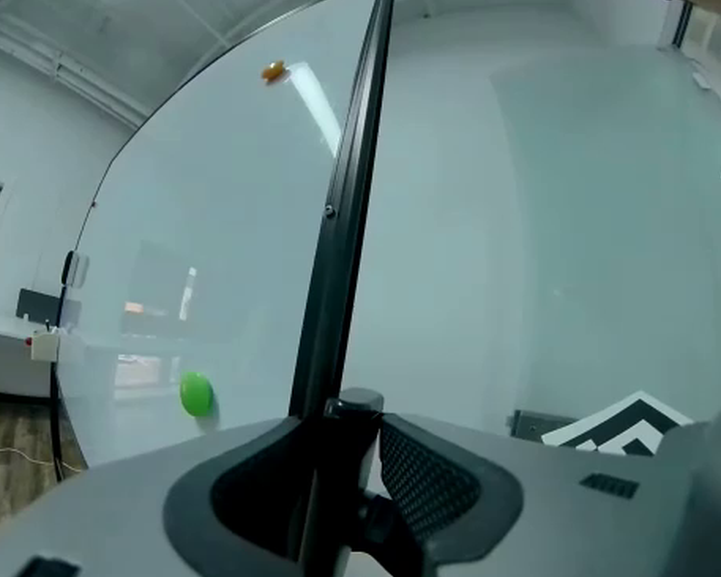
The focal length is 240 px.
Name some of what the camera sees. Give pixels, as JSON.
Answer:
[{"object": "black-framed white whiteboard", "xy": [242, 204]}]

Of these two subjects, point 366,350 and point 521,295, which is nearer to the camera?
point 521,295

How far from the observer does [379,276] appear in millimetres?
839

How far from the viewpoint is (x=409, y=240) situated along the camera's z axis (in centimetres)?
83.1

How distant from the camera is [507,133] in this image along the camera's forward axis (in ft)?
2.519

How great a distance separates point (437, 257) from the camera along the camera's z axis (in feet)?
2.539

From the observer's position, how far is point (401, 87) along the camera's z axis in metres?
1.074

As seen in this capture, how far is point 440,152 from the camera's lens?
2.861 feet

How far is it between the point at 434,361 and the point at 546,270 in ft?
1.423

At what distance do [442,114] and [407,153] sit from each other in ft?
0.872

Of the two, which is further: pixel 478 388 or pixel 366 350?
pixel 366 350

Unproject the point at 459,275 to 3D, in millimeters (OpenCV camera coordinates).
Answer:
(312, -44, 730)

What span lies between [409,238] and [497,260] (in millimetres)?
300

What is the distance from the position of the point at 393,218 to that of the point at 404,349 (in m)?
0.477

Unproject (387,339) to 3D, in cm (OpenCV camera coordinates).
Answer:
(8.9, 16.7, 76.5)

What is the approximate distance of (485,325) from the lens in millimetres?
661

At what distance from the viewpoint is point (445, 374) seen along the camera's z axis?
0.665 meters

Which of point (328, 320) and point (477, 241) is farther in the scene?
point (477, 241)
